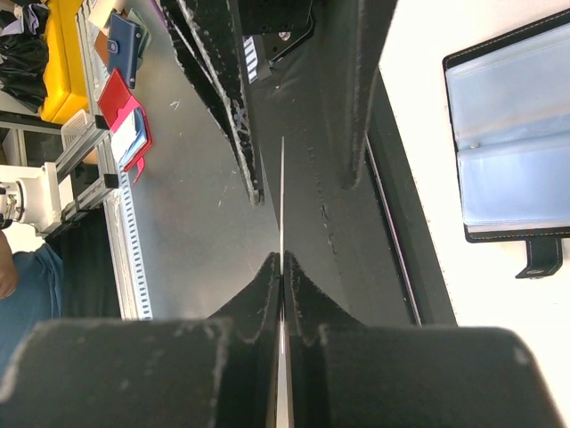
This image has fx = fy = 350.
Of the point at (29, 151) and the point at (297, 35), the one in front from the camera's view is the point at (297, 35).
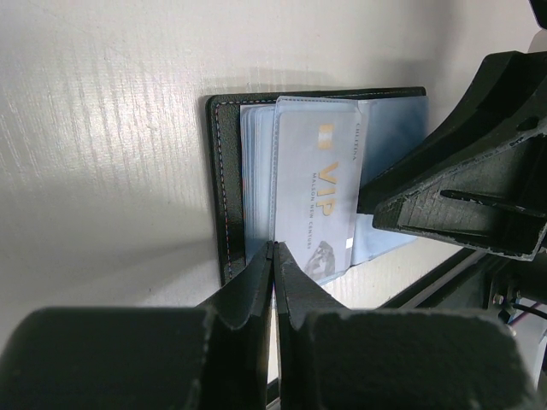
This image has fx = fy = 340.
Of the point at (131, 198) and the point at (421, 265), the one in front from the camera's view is the point at (131, 198).
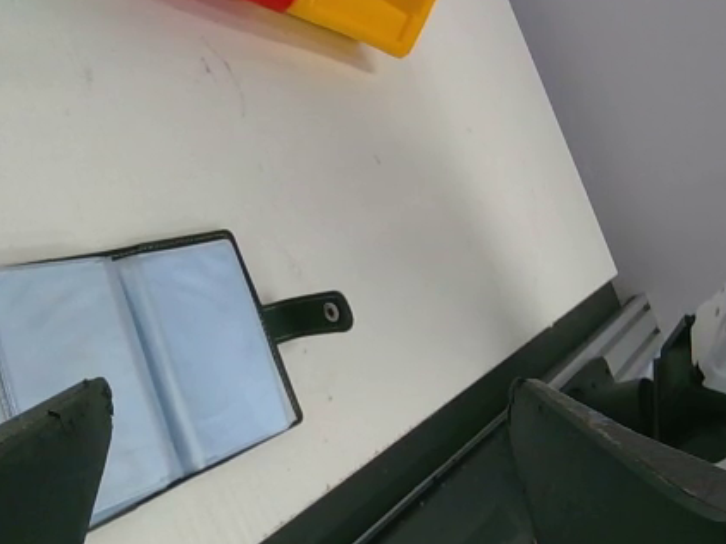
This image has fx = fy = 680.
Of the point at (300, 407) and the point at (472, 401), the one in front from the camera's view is the point at (300, 407).
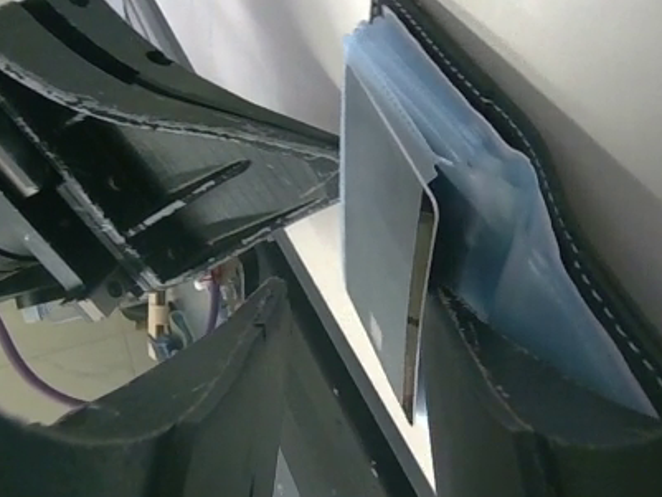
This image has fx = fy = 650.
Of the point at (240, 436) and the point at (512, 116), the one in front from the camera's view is the point at (240, 436).
